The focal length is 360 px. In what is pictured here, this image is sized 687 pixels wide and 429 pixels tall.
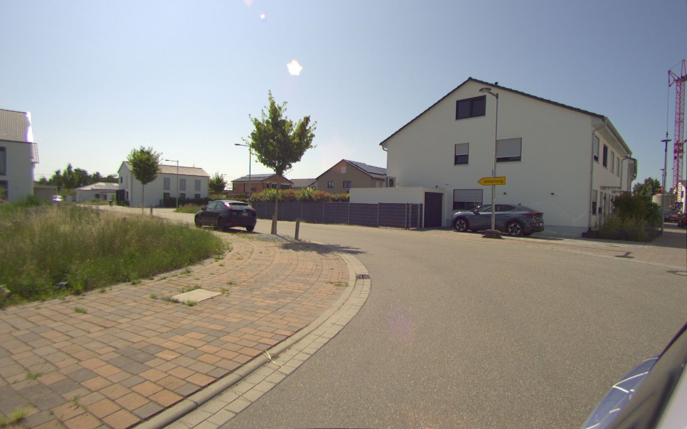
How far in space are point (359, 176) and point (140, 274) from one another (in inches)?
2336

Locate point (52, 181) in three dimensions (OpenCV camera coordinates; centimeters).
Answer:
(-5263, -507, 6519)

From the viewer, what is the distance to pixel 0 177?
30817mm

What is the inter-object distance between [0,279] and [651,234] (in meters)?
22.9

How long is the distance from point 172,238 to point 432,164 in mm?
19257

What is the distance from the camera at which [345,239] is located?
48.9 feet

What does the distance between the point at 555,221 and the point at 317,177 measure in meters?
54.8

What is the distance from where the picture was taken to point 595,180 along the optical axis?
18.2 meters

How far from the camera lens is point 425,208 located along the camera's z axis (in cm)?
2200

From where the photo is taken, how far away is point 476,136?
22.5 meters

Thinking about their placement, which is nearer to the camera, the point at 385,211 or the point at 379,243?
the point at 379,243

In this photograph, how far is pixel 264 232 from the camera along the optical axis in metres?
17.1

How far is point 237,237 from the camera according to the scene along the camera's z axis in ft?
46.1

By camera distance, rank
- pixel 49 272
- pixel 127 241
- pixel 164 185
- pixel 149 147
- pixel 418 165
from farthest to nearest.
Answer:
pixel 164 185 > pixel 149 147 > pixel 418 165 > pixel 127 241 > pixel 49 272

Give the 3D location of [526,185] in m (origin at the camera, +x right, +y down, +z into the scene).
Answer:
(10.66, -1.36, 20.24)

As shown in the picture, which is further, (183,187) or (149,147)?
(183,187)

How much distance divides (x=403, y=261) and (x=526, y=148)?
1451 cm

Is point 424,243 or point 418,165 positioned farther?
point 418,165

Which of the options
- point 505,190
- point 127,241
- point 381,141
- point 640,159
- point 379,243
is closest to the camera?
point 127,241

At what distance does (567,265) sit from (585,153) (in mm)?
12043

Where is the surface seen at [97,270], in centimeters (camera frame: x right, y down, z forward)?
(-399, 95, 587)

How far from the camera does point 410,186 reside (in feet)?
72.1

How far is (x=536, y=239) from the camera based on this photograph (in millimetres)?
14888
